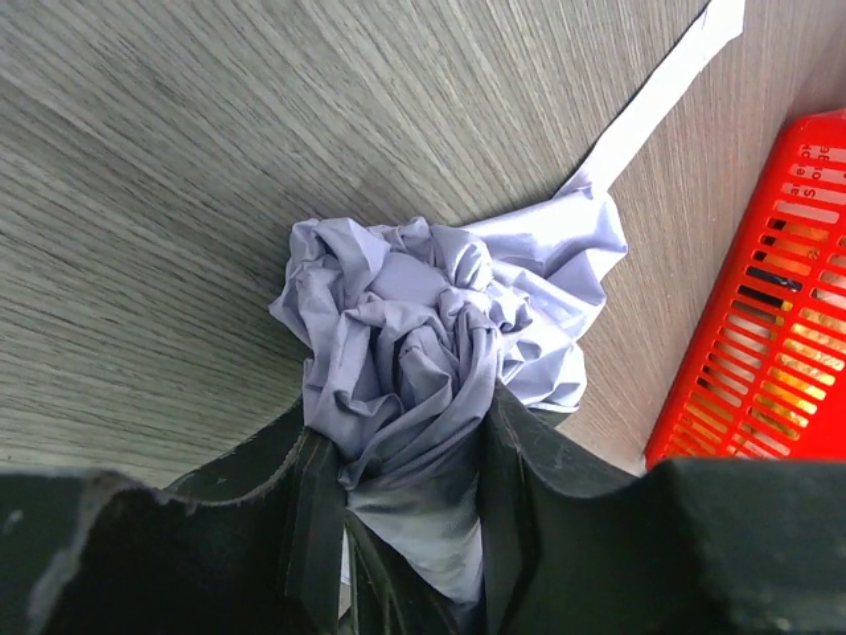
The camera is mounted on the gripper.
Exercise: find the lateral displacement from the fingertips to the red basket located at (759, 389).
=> That's 30 centimeters to the right.
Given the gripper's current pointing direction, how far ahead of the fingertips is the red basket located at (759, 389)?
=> Something like 16 centimeters.
